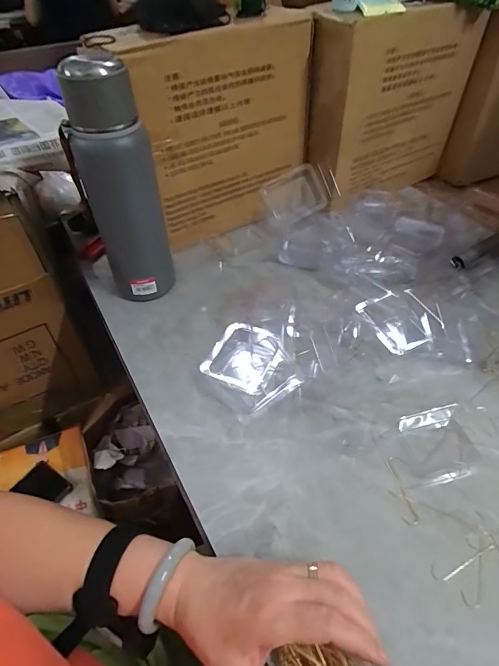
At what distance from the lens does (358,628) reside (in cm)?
25.1

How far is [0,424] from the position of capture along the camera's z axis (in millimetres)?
761

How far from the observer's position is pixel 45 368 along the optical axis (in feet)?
2.427

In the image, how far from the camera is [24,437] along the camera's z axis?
815mm

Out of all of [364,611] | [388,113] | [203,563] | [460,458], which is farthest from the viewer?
[388,113]

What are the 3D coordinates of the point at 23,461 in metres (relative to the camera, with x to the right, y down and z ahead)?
(-0.385, 0.220, 0.692)

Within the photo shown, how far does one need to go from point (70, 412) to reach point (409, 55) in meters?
0.859

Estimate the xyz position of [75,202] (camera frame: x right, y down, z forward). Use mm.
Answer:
(-304, -229, 711)

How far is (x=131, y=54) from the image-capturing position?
44.8 centimetres

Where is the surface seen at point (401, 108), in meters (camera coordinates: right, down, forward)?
(0.238, -0.352, 0.637)

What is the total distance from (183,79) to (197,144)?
0.082 metres

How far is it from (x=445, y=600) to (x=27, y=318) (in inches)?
25.72

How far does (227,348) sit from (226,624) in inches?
11.05

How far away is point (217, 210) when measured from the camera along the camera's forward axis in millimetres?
641

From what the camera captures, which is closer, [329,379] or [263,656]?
[263,656]

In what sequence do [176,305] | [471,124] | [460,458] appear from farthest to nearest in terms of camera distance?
[471,124]
[176,305]
[460,458]

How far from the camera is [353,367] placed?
0.476 meters

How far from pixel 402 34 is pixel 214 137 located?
287 millimetres

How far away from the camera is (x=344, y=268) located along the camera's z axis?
0.561 m

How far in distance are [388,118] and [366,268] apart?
25.9 cm

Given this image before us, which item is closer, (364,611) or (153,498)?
(364,611)

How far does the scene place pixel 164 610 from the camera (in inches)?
11.50

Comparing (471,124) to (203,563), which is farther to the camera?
(471,124)
